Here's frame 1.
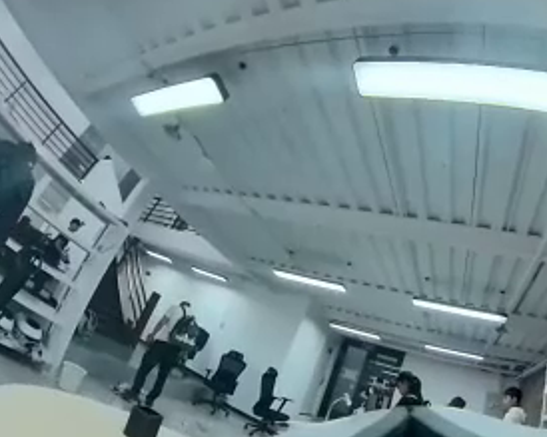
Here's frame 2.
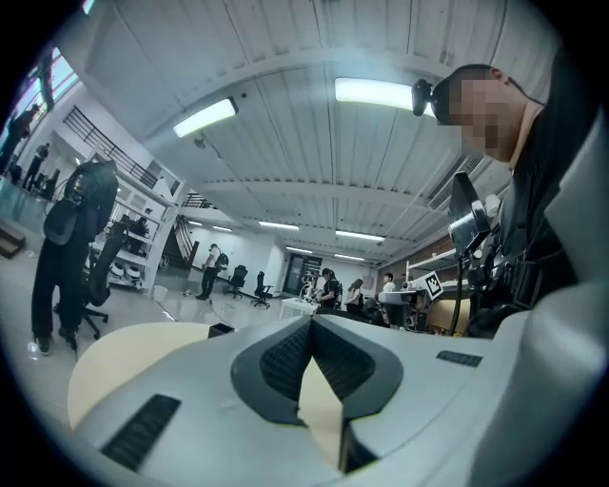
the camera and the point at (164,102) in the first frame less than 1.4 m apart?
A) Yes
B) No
B) No
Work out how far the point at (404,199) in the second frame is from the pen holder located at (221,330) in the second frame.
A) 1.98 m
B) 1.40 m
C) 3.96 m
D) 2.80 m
D) 2.80 m
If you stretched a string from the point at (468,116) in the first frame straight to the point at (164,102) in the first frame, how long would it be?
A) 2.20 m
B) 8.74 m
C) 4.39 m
A) 2.20 m
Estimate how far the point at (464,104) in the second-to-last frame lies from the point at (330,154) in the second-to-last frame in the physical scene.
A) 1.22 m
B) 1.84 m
A) 1.22 m
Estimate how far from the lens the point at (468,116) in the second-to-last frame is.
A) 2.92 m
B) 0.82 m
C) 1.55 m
C) 1.55 m
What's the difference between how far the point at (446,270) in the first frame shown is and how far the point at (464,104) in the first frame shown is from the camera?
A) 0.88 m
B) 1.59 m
B) 1.59 m
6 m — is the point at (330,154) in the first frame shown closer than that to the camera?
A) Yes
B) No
A) Yes
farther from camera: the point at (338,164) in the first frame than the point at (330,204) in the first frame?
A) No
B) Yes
A) No
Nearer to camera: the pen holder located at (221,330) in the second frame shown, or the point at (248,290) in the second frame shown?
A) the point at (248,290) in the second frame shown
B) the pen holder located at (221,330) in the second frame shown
B) the pen holder located at (221,330) in the second frame shown
